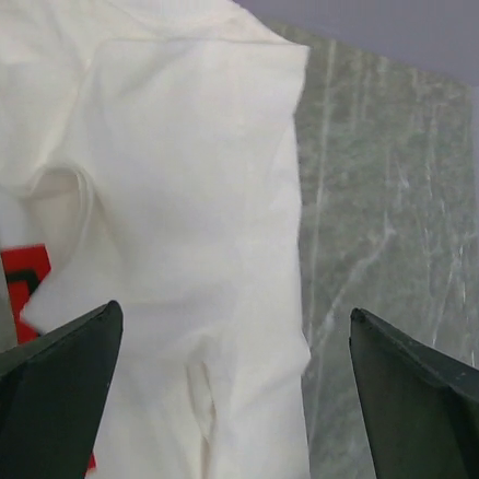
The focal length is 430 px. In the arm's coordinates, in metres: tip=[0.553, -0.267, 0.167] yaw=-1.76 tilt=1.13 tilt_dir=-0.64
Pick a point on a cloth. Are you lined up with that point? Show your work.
Cloth: at (127, 125)
Spot straight below the gripper: (79, 305)
Error right in the picture ≈ 0.024 m
Error up in the picture ≈ 0.118 m
Picture right, in the arm's axes = (cos(yaw), sin(yaw)) = (cos(-1.76), sin(-1.76)) = (-0.188, -0.982)
Picture up, in the arm's axes = (-sin(yaw), cos(yaw)) = (0.982, -0.188)
Move = error right * picture right + error up * picture up = 0.024 * (-0.188, -0.982) + 0.118 * (0.982, -0.188) = (0.111, -0.046) m
Target = tip + move = (0.553, -0.267) + (0.111, -0.046) = (0.664, -0.313) m
Distance to move = sqrt(0.111^2 + (-0.046)^2) = 0.120 m
Lined up (within 0.02 m)? 0.120 >= 0.02, so no
